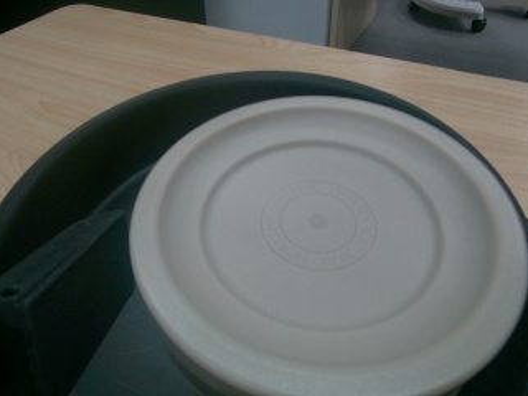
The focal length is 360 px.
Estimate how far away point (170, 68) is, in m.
0.325
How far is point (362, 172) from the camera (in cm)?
8.9
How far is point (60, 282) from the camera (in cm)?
6.6
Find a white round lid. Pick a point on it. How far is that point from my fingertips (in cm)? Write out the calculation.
Where the fingertips would meet: pixel (296, 218), depth ≈ 11.2 cm
White round lid: pixel (330, 254), depth ≈ 7.3 cm
Forward = object depth - fingertip depth = 7.3 - 11.2 = -3.9 cm
Right of the fingertips ≈ 0.4 cm
Down from the fingertips ≈ 0.5 cm
Distance = sqrt(forward^2 + right^2 + down^2) = sqrt((-3.9)^2 + 0.4^2 + 0.5^2) = 4.0 cm
